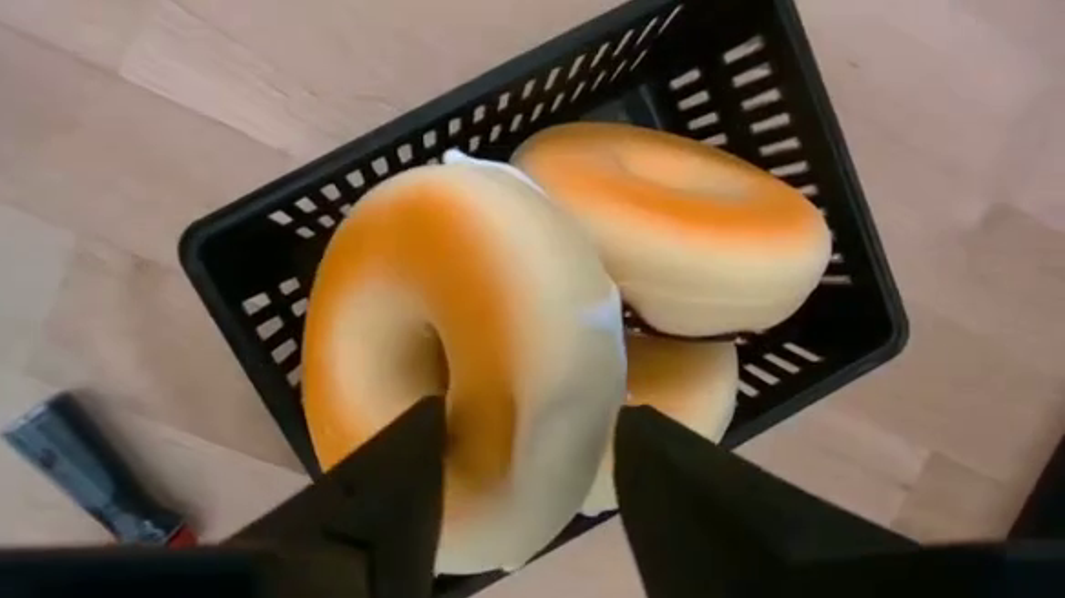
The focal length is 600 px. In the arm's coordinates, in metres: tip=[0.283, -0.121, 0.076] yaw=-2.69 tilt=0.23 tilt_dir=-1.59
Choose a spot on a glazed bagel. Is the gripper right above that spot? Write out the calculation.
Glazed bagel: at (467, 296)
Spot straight below the gripper: (535, 421)
Error right in the picture ≈ -0.014 m
Error up in the picture ≈ 0.024 m
Picture right, in the arm's axes = (cos(yaw), sin(yaw)) = (cos(-2.69), sin(-2.69)) = (-0.900, -0.436)
Picture up, in the arm's axes = (-sin(yaw), cos(yaw)) = (0.436, -0.900)
Move = error right × picture right + error up × picture up = -0.014 × (-0.900, -0.436) + 0.024 × (0.436, -0.900) = (0.023, -0.015) m
Goal = tip + move = (0.283, -0.121) + (0.023, -0.015) = (0.306, -0.136) m
Length of the move = √(0.023² + (-0.015)²) = 0.027 m
Lined up (within 0.02 m)? 0.027 ≥ 0.02, so no
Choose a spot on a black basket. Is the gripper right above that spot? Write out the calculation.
Black basket: at (690, 66)
Spot straight below the gripper: (535, 421)
Error right in the picture ≈ 0.062 m
Error up in the picture ≈ 0.084 m
Picture right, in the arm's axes = (cos(yaw), sin(yaw)) = (cos(-2.69), sin(-2.69)) = (-0.900, -0.436)
Picture up, in the arm's axes = (-sin(yaw), cos(yaw)) = (0.436, -0.900)
Move = error right × picture right + error up × picture up = 0.062 × (-0.900, -0.436) + 0.084 × (0.436, -0.900) = (-0.019, -0.103) m
Goal = tip + move = (0.283, -0.121) + (-0.019, -0.103) = (0.264, -0.224) m
Length of the move = √((-0.019)² + (-0.103)²) = 0.105 m
Lined up (within 0.02 m)? 0.105 ≥ 0.02, so no
